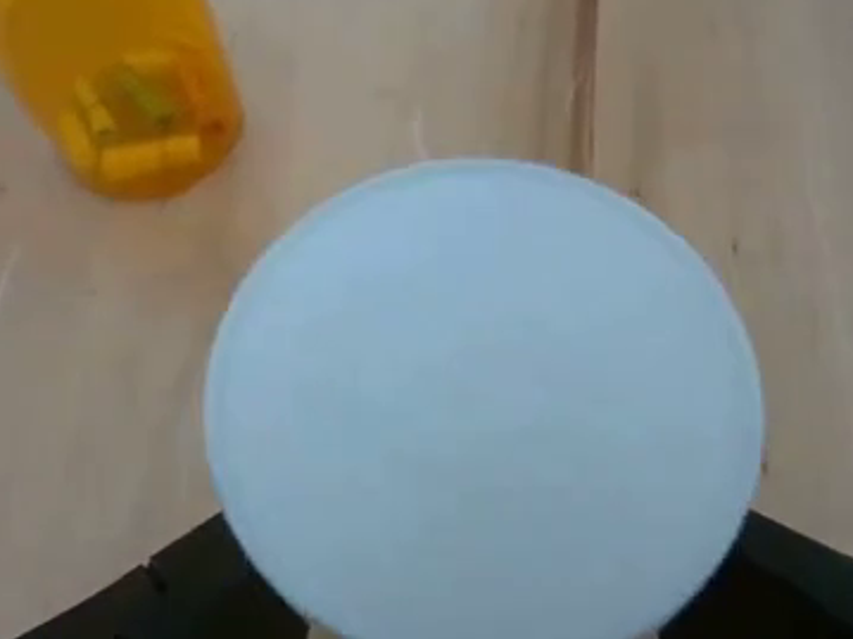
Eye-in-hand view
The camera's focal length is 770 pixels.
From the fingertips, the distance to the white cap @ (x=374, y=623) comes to 5.5 cm.
